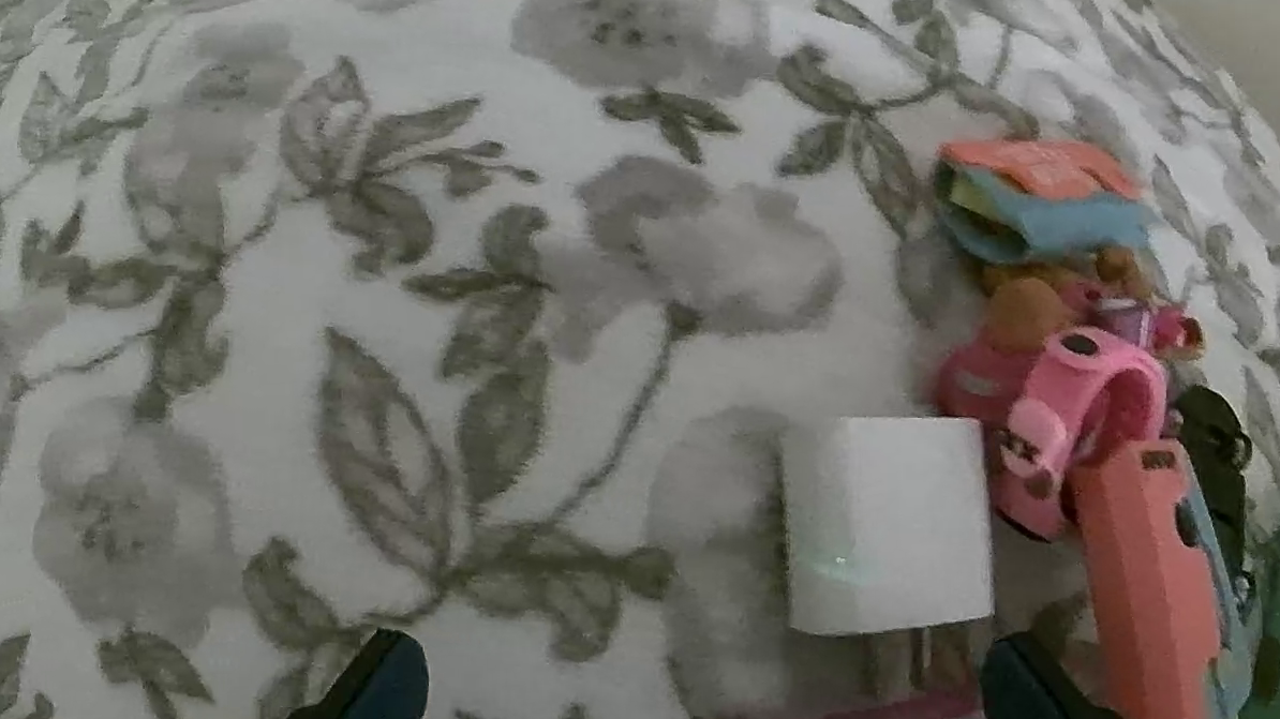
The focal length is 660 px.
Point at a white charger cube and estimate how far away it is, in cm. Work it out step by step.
Position in the image: (884, 498)
Edges: (881, 418), (893, 631)
Size in pixels = √((893 - 881)² + (631 - 418)²) = 213 px
Physical size ≈ 4.2 cm
Distance = focal length × physical size / size in pixels = 660 × 4.2 / 213 = 13.0 cm
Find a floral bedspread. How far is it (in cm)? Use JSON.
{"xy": [384, 194], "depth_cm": 14.4}
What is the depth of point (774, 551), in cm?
14.6
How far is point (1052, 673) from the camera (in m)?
0.09
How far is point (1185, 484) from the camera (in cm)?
12.6
